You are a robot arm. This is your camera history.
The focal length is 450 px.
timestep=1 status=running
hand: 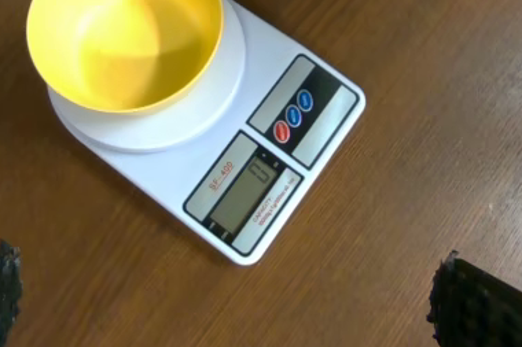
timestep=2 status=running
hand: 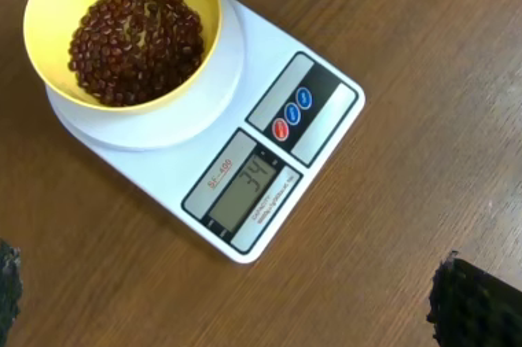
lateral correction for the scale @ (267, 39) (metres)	0.025 right
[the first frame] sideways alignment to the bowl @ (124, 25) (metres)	0.077 left
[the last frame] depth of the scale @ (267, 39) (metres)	0.331
